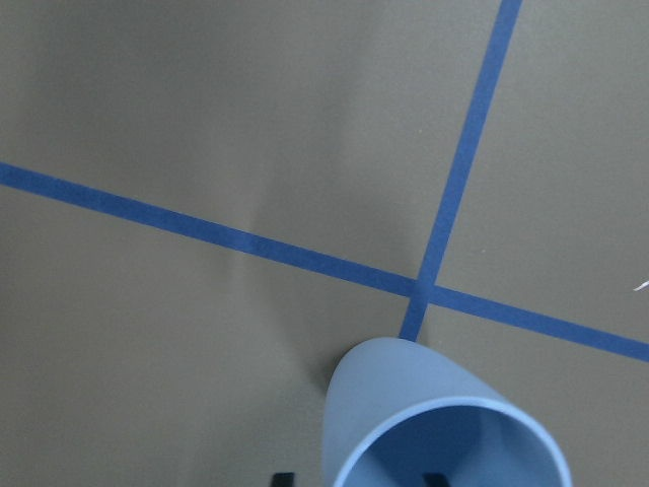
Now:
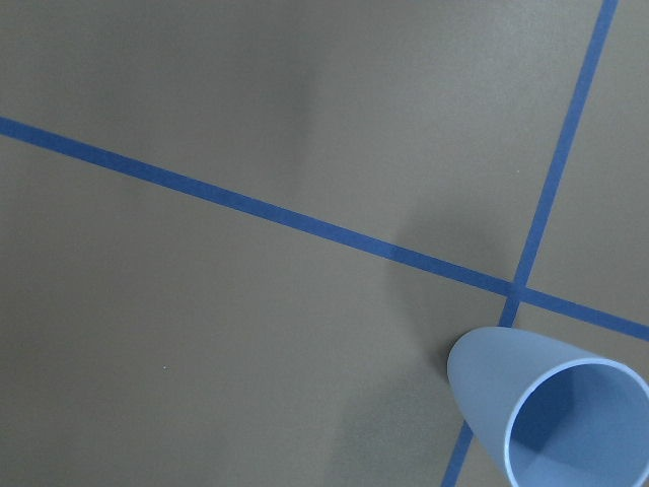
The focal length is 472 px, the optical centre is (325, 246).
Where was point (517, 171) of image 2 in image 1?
[419, 134]
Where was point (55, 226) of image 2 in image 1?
out of view
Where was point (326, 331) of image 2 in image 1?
[171, 347]
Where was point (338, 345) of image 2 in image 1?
[188, 365]
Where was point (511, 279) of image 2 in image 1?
[415, 276]
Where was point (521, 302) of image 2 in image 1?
[429, 304]
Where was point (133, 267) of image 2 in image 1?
out of view
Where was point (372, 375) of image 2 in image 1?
[236, 401]
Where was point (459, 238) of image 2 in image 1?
[343, 224]
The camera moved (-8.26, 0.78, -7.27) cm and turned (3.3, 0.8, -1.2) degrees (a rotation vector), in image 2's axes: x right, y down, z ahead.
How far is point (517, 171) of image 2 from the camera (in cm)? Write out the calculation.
Match in image 1: (419, 134)
Lens distortion: small
With the camera's turn undone = (419, 134) rotated by (-3.3, -0.8, 1.2) degrees = (413, 165)
Disparity in x = 413 − 517 = -104 px
Pixels from centre = 413 − 325 = 88 px
Depth = (focal length × move right − pixels from centre × move ahead) / disparity = (472 × (-8.26) − 88 × (-7.27)) / (-104) = (-3898.72 − (-639.76)) / (-104) = -3258.96 / (-104) = 31.3 cm
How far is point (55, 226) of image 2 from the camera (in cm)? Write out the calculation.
Match in image 1: out of view, so can't triangulate
Depth by eye ≈ 28.2 cm
